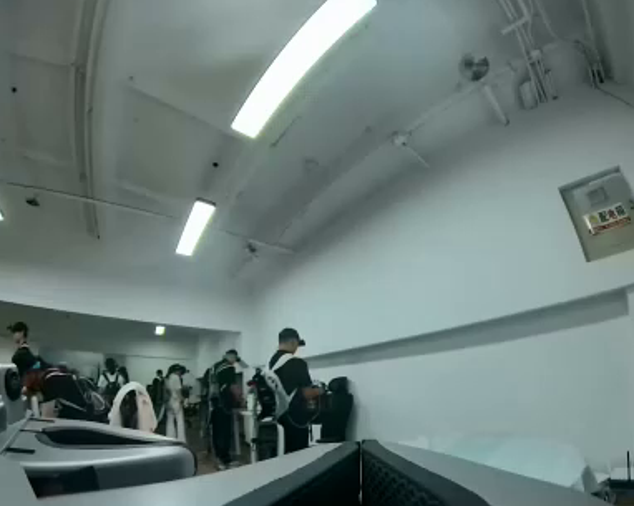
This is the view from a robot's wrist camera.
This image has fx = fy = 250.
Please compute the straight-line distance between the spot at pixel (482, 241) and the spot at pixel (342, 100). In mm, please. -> 1626 millimeters
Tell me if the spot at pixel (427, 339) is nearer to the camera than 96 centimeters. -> no
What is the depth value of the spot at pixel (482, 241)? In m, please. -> 1.621 meters
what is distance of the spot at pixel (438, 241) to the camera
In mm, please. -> 1927 millimeters
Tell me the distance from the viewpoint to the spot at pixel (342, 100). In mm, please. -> 2088 millimeters
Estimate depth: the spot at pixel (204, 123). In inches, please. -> 92.9 inches
